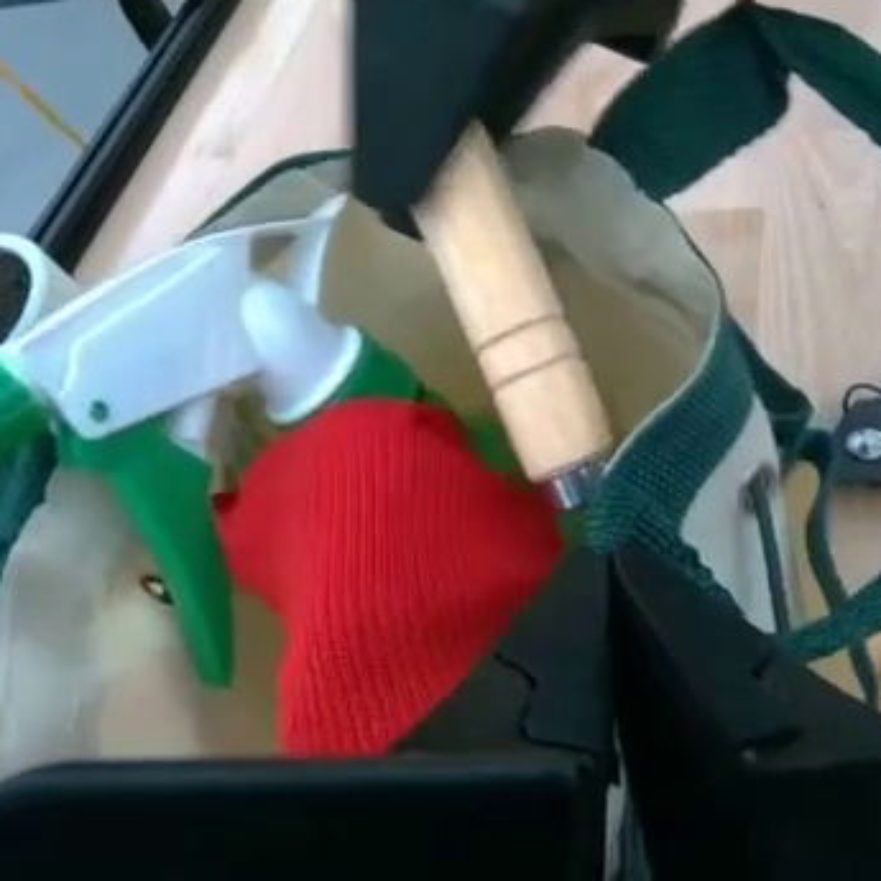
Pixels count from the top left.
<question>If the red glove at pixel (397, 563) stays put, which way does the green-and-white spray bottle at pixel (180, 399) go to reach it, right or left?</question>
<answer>right</answer>
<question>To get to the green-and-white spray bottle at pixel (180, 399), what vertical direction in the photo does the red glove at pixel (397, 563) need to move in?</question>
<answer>up</answer>
